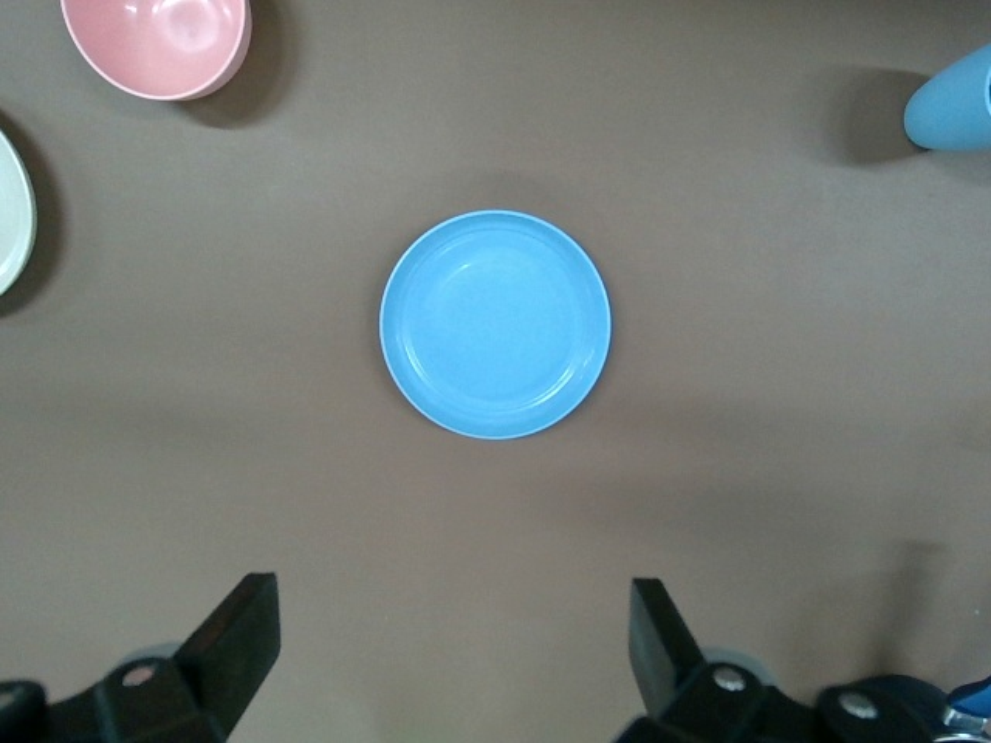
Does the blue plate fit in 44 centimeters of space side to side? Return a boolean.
true
